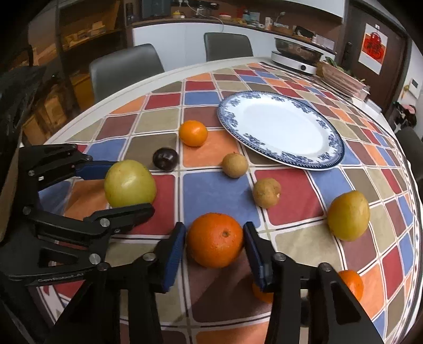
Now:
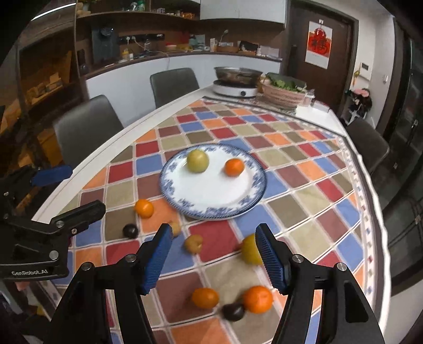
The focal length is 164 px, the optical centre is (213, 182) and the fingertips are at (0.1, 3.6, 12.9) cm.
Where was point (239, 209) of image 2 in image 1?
[321, 163]
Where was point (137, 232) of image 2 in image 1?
[175, 163]
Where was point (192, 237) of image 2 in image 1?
[267, 180]
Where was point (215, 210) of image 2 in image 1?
[293, 156]
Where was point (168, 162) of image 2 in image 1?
[228, 97]
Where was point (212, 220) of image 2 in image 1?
[290, 166]
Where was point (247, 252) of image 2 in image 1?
[339, 220]
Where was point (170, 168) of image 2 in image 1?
[231, 102]
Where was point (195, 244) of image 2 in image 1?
[272, 190]
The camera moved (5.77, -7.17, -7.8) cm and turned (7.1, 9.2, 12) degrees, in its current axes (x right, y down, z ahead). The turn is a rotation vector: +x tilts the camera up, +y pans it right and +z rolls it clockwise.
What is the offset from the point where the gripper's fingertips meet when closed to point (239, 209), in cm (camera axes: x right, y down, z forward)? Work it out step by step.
Match in image 1: (321, 163)
Lens distortion: too large to triangulate
Estimated depth ≈ 27.3 cm
Right of the camera = (x - centre x) · depth / focal length = (239 - 213) · 27.3 / 164 = 4.3 cm
Down from the camera = (y - centre y) · depth / focal length = (209 - 182) · 27.3 / 164 = 4.5 cm
Offset = (right, down, depth) - fingertips = (4.3, 4.5, 27.3) - (0.1, 3.6, 12.9) = (4.2, 0.9, 14.4) cm
Would closing now pinch that exact spot? no
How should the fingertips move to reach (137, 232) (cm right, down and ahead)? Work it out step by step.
Match in image 1: (175, 163)
Lens distortion: too large to triangulate
Estimated depth ≈ 23.5 cm
Right of the camera ≈ -12.4 cm
Down from the camera ≈ 8.1 cm
Offset = (right, down, depth) - fingertips = (-12.4, 8.1, 23.5) - (0.1, 3.6, 12.9) = (-12.5, 4.5, 10.6) cm
Would closing now pinch that exact spot? no
